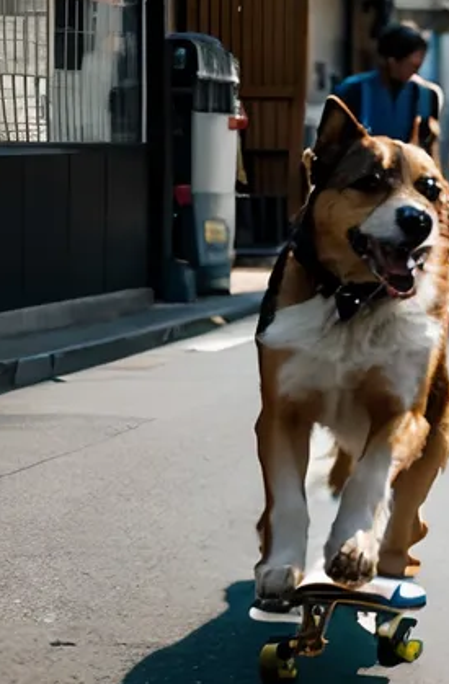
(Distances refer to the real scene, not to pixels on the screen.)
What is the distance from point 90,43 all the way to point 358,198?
9.71 m

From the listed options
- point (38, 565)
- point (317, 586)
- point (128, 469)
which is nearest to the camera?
point (317, 586)

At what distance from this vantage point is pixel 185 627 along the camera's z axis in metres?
5.81

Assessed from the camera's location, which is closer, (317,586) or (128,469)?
(317,586)

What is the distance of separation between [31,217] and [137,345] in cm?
112

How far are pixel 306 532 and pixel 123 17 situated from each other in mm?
10316

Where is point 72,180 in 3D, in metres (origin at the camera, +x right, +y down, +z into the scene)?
(-1.03, -1.10, 13.86)

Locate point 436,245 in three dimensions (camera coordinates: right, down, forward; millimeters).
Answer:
(545, -247, 5218)

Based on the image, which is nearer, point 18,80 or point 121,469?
point 121,469

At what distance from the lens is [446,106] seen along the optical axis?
24.8 metres

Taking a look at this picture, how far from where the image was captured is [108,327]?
13488 millimetres

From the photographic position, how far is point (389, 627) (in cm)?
531

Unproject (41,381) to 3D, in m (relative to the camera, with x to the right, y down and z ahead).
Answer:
(-1.03, 0.22, 11.45)

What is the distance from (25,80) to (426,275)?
848cm

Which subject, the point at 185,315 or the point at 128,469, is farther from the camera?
the point at 185,315

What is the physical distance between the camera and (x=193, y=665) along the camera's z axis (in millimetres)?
5407

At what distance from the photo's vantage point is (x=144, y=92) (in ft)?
50.4

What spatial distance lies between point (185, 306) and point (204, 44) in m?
2.01

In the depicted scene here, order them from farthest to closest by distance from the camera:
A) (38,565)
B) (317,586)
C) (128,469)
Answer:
(128,469) → (38,565) → (317,586)

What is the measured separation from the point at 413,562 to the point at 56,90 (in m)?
8.36

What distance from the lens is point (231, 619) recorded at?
592 centimetres

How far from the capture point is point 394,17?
2602 centimetres

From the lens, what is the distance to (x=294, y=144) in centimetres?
1865
